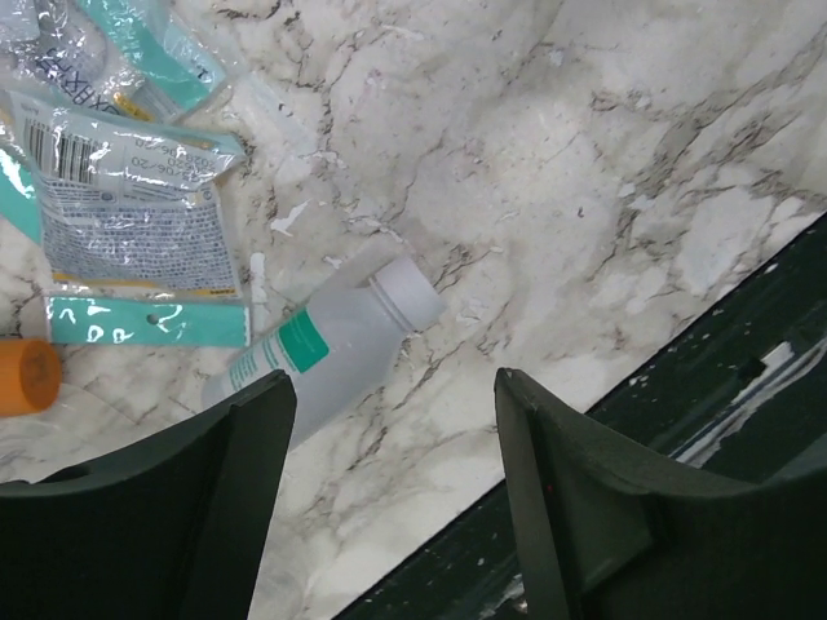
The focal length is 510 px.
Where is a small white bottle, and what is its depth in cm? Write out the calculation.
Location: (337, 348)
Endpoints: (294, 315), (359, 397)
Size in pixels = sqrt((359 - 294)**2 + (397 - 315)**2) = 105 px
Actual size ~ 4.1 cm
Depth = focal length * actual size / size in pixels = 510 * 4.1 / 105 = 19.9 cm
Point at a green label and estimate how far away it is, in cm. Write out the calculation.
Location: (305, 348)
Endpoints: (285, 352), (319, 331)
Size in pixels = sqrt((319 - 285)**2 + (352 - 331)**2) = 40 px
Actual size ~ 1.5 cm
Depth = focal length * actual size / size in pixels = 510 * 1.5 / 40 = 19.1 cm
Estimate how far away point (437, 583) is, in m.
0.291
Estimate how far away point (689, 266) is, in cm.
25.3
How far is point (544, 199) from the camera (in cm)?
22.8
